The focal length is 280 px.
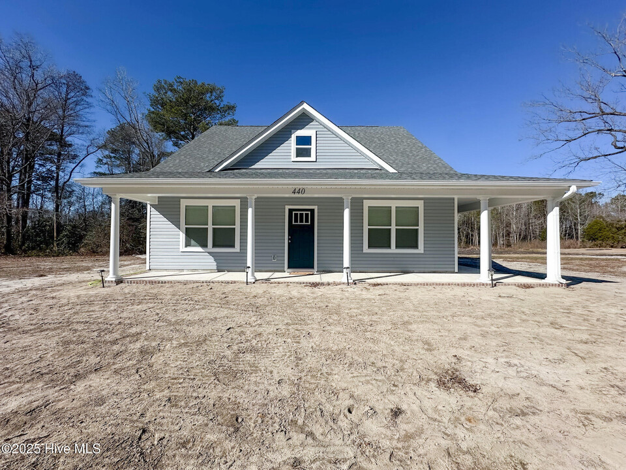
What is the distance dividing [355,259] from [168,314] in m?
6.25

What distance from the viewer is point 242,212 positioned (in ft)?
32.6

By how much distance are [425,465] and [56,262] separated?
18.0 meters

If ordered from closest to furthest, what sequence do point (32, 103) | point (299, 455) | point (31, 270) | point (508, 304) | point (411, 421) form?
point (299, 455) < point (411, 421) < point (508, 304) < point (31, 270) < point (32, 103)

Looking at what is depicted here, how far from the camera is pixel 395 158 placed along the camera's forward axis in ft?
36.0

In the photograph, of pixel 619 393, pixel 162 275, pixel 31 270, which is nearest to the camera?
pixel 619 393

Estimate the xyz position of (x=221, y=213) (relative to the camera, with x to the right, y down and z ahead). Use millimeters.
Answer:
(-3253, -752, 9977)

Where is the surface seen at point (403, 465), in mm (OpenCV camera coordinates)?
(619, 1580, 1926)

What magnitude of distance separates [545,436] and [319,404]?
182cm

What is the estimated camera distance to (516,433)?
2268 mm

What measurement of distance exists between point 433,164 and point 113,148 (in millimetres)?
25272

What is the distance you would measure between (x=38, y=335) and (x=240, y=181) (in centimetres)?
514

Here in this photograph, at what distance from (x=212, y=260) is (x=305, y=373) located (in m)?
7.57

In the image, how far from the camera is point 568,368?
334cm

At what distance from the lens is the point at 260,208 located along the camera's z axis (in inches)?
389

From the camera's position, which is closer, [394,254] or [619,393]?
[619,393]

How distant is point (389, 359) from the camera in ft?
11.6

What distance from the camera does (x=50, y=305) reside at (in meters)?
5.86

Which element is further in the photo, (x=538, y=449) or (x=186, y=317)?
(x=186, y=317)

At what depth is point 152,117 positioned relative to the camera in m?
22.6

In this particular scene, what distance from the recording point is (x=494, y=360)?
3.54m

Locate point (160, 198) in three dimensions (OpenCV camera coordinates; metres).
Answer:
(-5.34, -1.29, 9.85)

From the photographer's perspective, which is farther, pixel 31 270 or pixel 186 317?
pixel 31 270
